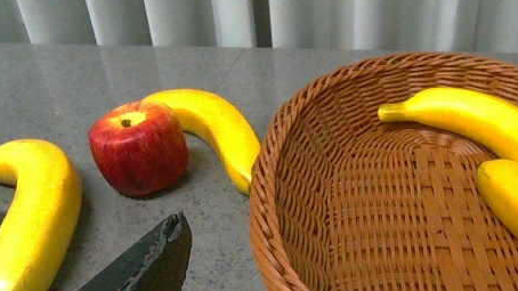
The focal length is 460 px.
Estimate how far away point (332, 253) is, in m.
0.279
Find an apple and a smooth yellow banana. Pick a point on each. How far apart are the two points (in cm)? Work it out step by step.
Apple: at (138, 148), depth ~ 32.4 cm
Smooth yellow banana: at (478, 115), depth ~ 36.7 cm
Offset across the image ~ 25.9 cm
Depth offset = 36.7 - 32.4 = 4.3 cm
Total distance = sqrt(offset across the image**2 + depth offset**2) = sqrt(25.9**2 + 4.3**2) = 26.3 cm
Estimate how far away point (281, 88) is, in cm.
51.6
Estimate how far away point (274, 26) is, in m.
0.622
